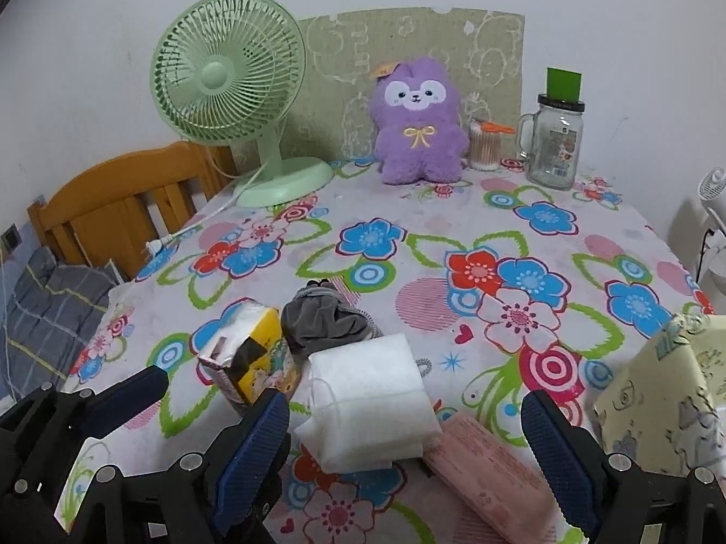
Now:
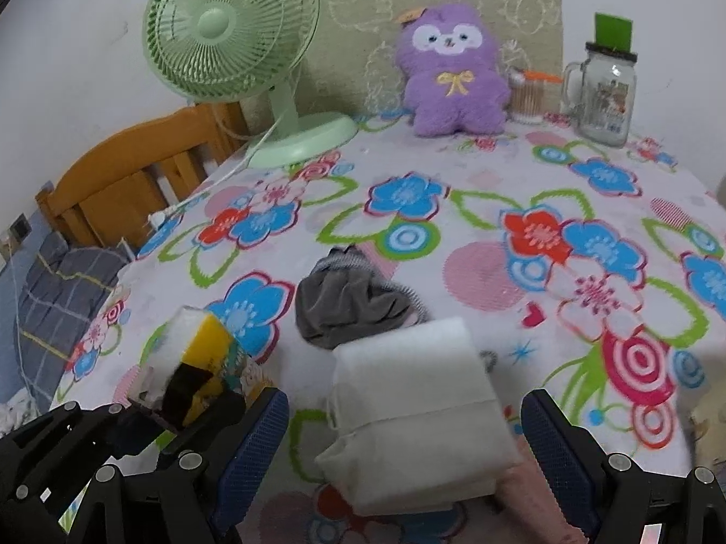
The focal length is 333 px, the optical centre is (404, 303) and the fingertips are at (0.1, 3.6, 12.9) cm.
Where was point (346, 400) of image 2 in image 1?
[318, 391]
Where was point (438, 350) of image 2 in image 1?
[386, 358]
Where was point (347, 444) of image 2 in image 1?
[318, 422]
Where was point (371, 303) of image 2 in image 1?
[337, 322]
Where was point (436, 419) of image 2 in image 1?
[381, 403]
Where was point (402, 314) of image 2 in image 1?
[360, 331]
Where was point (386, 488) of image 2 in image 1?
[345, 453]
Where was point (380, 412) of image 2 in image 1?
[342, 399]
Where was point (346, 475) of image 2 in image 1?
[316, 446]
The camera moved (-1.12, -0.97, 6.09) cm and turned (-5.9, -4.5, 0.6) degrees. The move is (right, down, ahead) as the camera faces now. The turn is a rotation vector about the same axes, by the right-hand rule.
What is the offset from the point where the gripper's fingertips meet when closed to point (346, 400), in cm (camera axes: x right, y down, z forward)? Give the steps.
Match in image 1: (318, 391)
Lens distortion: small
Without the rotation = (318, 391) rotated by (5.9, 4.5, -0.6) degrees = (348, 355)
Shift in y = 355 − 400 = -45 px
Pixels from centre = 355 − 303 = 52 px
Depth = (focal length × move down − pixels from centre × move ahead) / shift = (333 × (-0.97) − 52 × 6.09) / (-45) = (-323.01 − 316.68) / (-45) = -639.69 / (-45) = 14.2 cm
Right of the camera ≈ -2.6 cm
Down from the camera ≈ 4.3 cm
Offset = (right, down, depth) − fingertips = (-2.6, 4.3, 14.2) − (0.1, 3.6, 12.9) = (-2.7, 0.7, 1.3) cm
Between the fingers? maybe
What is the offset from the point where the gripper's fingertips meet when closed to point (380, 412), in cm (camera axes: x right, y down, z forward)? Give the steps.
Match in image 1: (342, 399)
Lens distortion: small
Without the rotation = (342, 399) rotated by (5.9, 4.5, -0.6) degrees = (371, 362)
Shift in y = 362 − 412 = -50 px
Pixels from centre = 362 − 303 = 59 px
Depth = (focal length × move down − pixels from centre × move ahead) / shift = (333 × (-0.97) − 59 × 6.09) / (-50) = (-323.01 − 359.31) / (-50) = -682.32 / (-50) = 13.6 cm
Right of the camera = (x − centre x) × depth / focal length = (380 − 404) × 13.6 / 333 = -1.0 cm
Down from the camera = (y − centre y) × depth / focal length = (412 − 303) × 13.6 / 333 = 4.5 cm
Offset = (right, down, depth) − fingertips = (-1.0, 4.5, 13.6) − (0.1, 3.6, 12.9) = (-1.1, 0.9, 0.7) cm
Between the fingers? maybe
